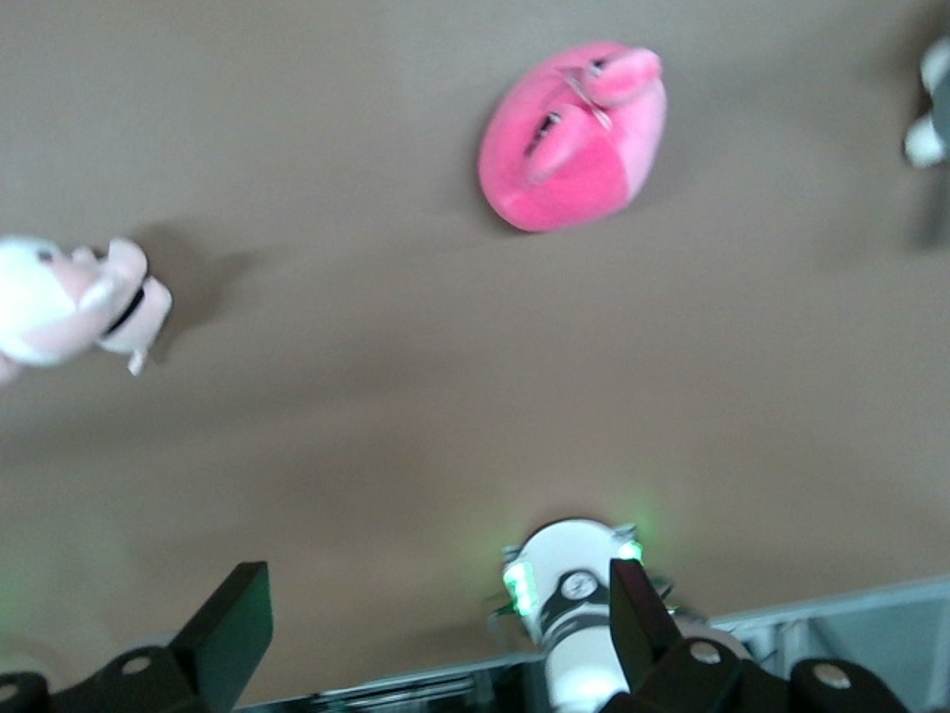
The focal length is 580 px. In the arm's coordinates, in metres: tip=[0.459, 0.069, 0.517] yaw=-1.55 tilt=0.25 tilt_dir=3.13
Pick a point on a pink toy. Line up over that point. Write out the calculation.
Pink toy: at (572, 137)
Going straight down, the gripper lands at: (467, 247)
Offset right in the image ≈ 0.092 m
Offset up in the image ≈ 0.116 m
Image right, in the arm's axes = (cos(yaw), sin(yaw)) = (cos(-1.55), sin(-1.55)) = (0.021, -1.000)
Image up, in the arm's axes = (-sin(yaw), cos(yaw)) = (1.000, 0.021)
Move = offset right · image right + offset up · image up = 0.092 · (0.021, -1.000) + 0.116 · (1.000, 0.021) = (0.118, -0.090) m
Goal = tip + move = (0.459, 0.069) + (0.118, -0.090) = (0.577, -0.021) m
Distance to move = √(0.118² + (-0.090)²) = 0.148 m
Already lined up (within 0.02 m)? 0.148 ≥ 0.02, so no
